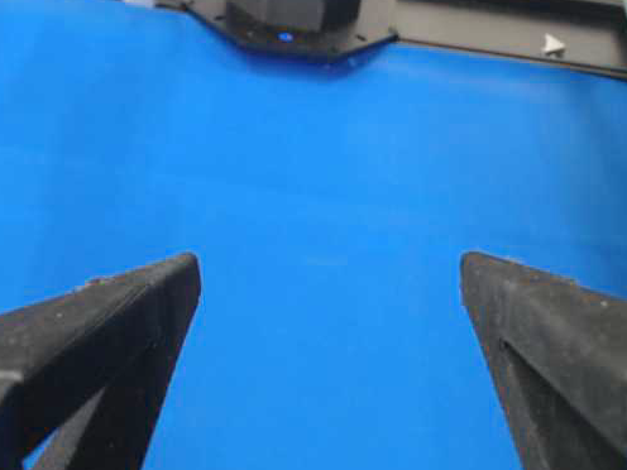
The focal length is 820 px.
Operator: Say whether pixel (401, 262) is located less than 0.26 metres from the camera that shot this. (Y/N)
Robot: N
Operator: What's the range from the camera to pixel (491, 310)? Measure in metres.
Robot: About 0.138 metres from the camera.
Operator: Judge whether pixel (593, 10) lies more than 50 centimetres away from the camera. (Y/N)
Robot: Y
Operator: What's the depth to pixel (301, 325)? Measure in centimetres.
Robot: Roughly 50.4 centimetres.
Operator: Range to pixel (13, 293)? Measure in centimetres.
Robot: I'd say 47.6 centimetres.
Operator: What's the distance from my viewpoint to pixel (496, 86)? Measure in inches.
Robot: Roughly 29.3 inches.
